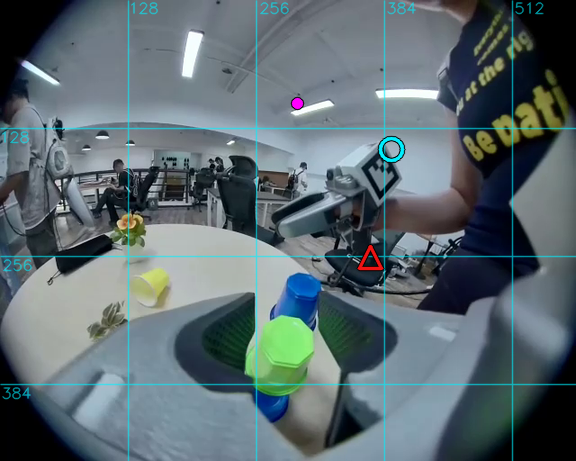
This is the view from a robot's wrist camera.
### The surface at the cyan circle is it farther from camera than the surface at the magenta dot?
no

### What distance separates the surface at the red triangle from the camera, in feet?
4.2 feet

